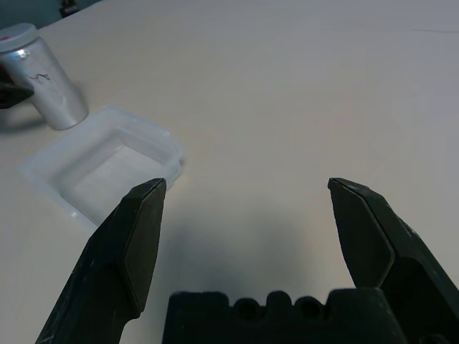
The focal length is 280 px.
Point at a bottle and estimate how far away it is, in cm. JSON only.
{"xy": [29, 61], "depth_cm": 29.4}
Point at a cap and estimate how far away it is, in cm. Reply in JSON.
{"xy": [19, 35], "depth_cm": 27.8}
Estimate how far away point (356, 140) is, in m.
0.25
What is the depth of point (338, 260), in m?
0.18
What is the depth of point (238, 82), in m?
0.36
